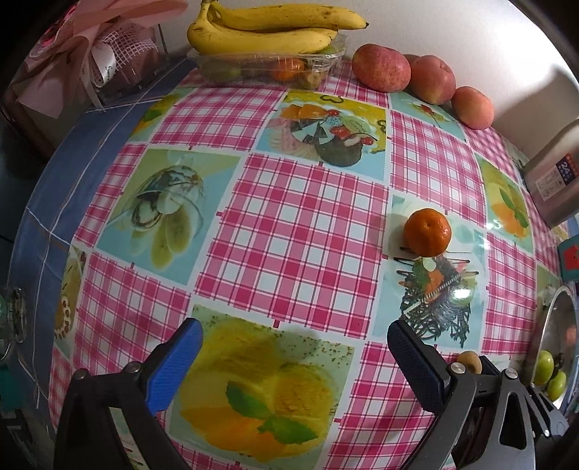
### Tell me the distance from the viewpoint to the orange at (x=427, y=232). Give it in cm. Reply in plain English.
Relative to the camera, the orange at (x=427, y=232) sits at a depth of 13.5 centimetres.

### Tell me the distance from the viewpoint to point (x=370, y=128). Give it in cm. Reply in plain English.
Relative to the camera, point (x=370, y=128) sits at a depth of 19.1 centimetres.

### Tell me the distance from the viewpoint to point (x=463, y=198). Give it in cm. Reply in plain English.
Relative to the camera, point (x=463, y=198) sits at a depth of 17.4 centimetres.

### Tell me the distance from the viewpoint to point (x=136, y=369). Give it in cm. Reply in plain English.
Relative to the camera, point (x=136, y=369) sits at a depth of 6.0 centimetres.

### Tell me the distance from the viewpoint to point (x=399, y=117). Give it in cm. Reply in plain English.
Relative to the camera, point (x=399, y=117) sits at a depth of 20.2 centimetres.

### Tell me the distance from the viewpoint to point (x=218, y=216). Give it in cm. Reply in plain English.
Relative to the camera, point (x=218, y=216) sits at a depth of 16.2 centimetres.

